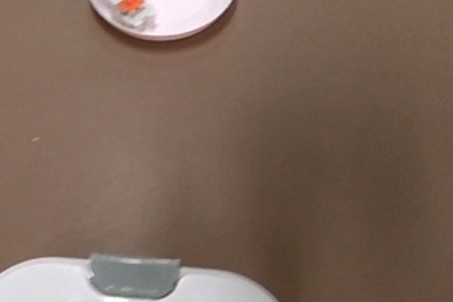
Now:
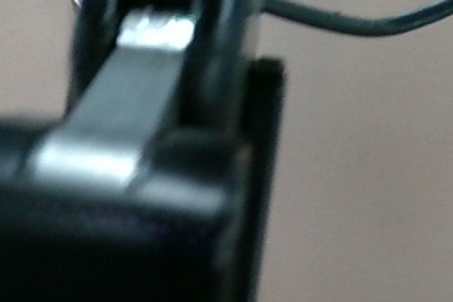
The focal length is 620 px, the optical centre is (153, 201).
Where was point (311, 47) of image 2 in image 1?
[314, 35]
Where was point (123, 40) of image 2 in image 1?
moved
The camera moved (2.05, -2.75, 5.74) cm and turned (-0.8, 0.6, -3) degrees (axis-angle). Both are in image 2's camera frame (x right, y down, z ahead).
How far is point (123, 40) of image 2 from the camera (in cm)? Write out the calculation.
Match in image 1: it moved, so can't triangulate
Estimated depth ≈ 9.9 cm
